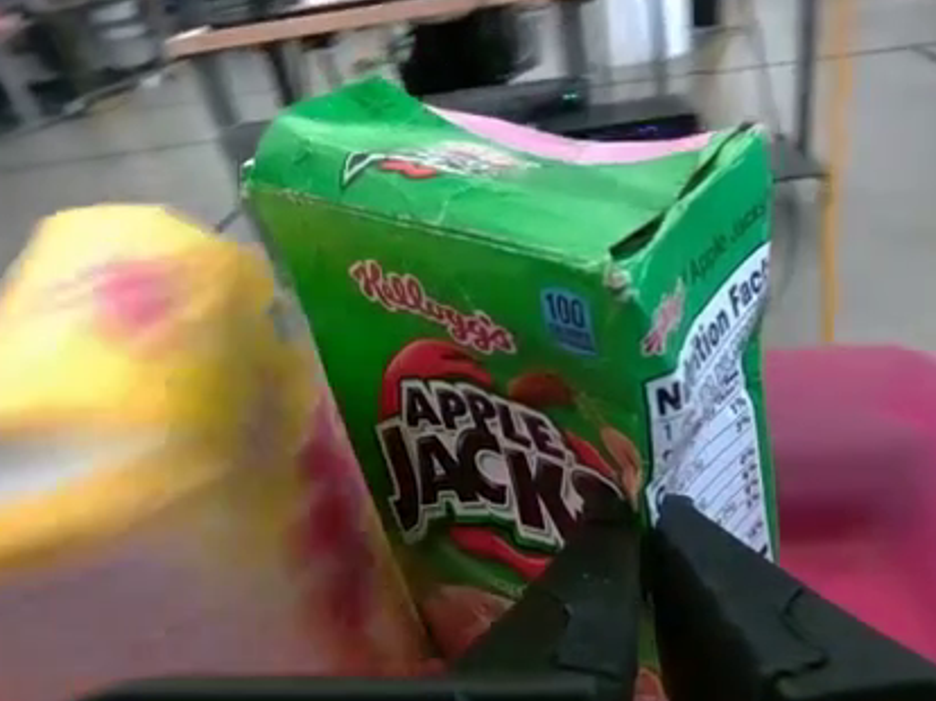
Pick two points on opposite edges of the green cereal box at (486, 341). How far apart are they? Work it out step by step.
Actual size: about 7.3 cm
Endpoints: (333, 385), (770, 262)
Apparent size = sqrt((770 - 333)^2 + (385 - 262)^2) = 454 px
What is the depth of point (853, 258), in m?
2.168
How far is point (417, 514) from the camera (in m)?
0.127
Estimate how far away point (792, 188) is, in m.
2.615
